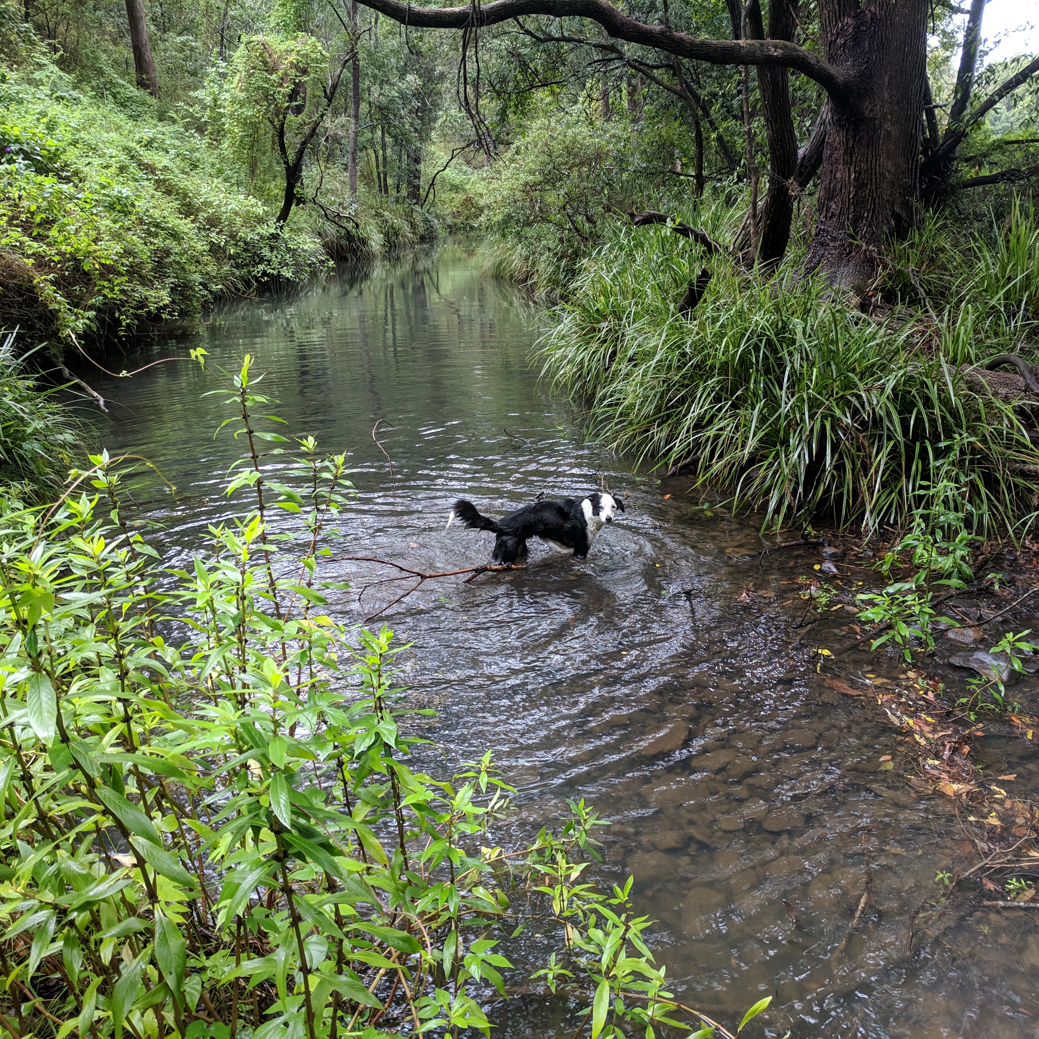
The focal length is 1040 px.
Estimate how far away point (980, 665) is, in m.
4.305
